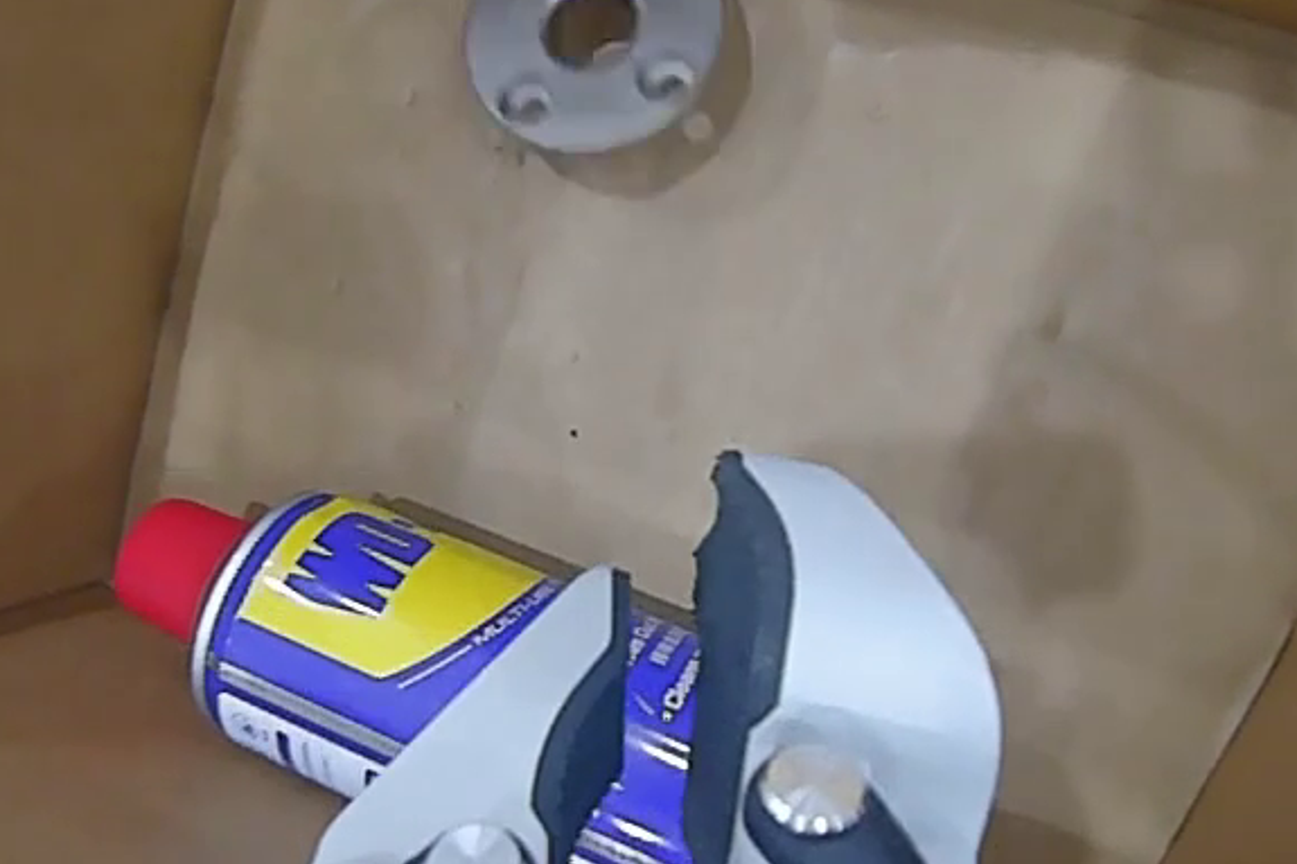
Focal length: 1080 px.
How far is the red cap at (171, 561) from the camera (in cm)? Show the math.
Physical span ≈ 3.0 cm
Edge pixels: (145, 614), (201, 504)
Span in pixels = √((201 − 145)² + (614 − 504)²) = 123 px
Depth = focal length × physical span / span in pixels = 1080 × 3.0 / 123 = 26.3 cm
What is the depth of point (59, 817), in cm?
21.6
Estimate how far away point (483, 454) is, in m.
0.277
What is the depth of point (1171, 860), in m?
0.237
